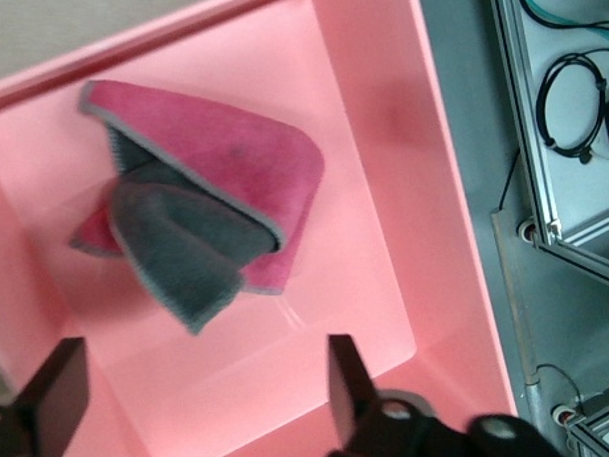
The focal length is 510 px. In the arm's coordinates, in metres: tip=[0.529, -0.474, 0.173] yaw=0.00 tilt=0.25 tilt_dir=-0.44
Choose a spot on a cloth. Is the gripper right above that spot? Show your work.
Cloth: at (212, 164)
Spot straight below the gripper: (175, 245)
Offset right in the picture: about 0.030 m
Offset up in the picture: about 0.026 m
Picture right, in the arm's axes = (cos(yaw), sin(yaw)) = (cos(0.00), sin(0.00)) = (1.000, 0.000)
Picture up, in the arm's axes = (-sin(yaw), cos(yaw)) = (0.000, 1.000)
Move = offset right * picture right + offset up * picture up = 0.030 * (1.000, 0.000) + 0.026 * (0.000, 1.000) = (0.030, 0.026) m
Goal = tip + move = (0.529, -0.474) + (0.030, 0.026) = (0.559, -0.448) m
Distance to move = sqrt(0.030^2 + 0.026^2) = 0.040 m
Lined up (within 0.02 m)? 0.040 >= 0.02, so no
